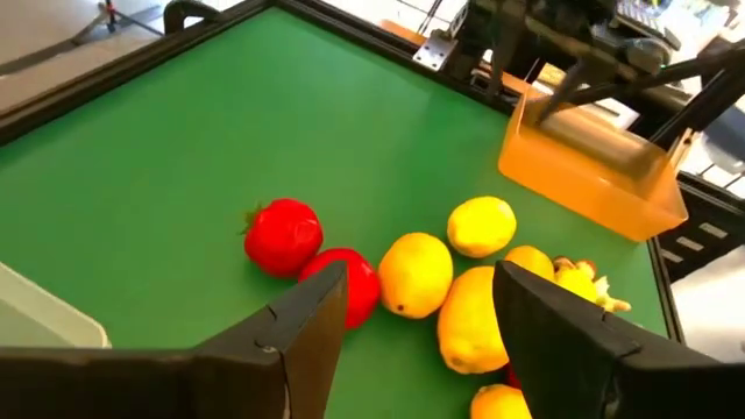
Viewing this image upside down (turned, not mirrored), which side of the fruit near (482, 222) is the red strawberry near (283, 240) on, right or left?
Right.
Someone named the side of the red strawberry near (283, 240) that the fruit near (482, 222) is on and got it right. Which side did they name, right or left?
Right.
